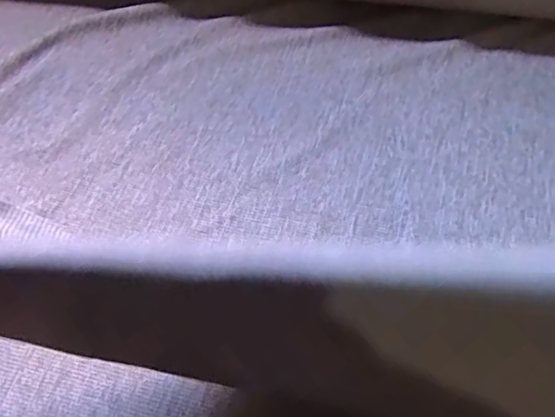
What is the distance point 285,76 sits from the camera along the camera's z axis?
3.122 feet

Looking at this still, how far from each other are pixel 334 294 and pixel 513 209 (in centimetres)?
55.5

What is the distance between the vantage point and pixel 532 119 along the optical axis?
872 mm

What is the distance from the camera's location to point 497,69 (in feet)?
3.07

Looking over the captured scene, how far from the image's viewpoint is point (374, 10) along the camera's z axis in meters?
0.99

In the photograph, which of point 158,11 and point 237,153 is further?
point 158,11

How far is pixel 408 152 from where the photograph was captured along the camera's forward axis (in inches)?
33.19

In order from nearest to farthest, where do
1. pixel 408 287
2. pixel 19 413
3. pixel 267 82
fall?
pixel 408 287, pixel 19 413, pixel 267 82

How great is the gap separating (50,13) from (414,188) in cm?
81.3

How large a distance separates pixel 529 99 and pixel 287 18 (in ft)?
1.49

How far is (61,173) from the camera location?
0.84m

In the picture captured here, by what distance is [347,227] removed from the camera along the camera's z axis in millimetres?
774

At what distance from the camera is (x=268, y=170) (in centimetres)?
83.5

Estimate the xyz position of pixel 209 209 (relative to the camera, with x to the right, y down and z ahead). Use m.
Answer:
(-0.105, 0.002, 0.799)

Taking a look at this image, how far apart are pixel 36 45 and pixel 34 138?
23.0 centimetres

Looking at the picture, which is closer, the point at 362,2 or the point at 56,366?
the point at 56,366

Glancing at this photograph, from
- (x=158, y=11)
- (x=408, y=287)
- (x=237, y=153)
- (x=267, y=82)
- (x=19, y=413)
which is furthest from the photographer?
(x=158, y=11)

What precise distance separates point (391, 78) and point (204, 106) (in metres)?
0.33

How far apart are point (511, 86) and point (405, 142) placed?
22.5 centimetres

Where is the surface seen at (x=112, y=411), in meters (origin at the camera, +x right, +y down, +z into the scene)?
(-0.202, 0.247, 0.635)

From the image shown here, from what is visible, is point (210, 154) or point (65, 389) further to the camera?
point (210, 154)

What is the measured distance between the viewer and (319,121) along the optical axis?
0.89 meters

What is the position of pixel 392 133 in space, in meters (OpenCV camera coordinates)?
(0.185, -0.122, 0.867)
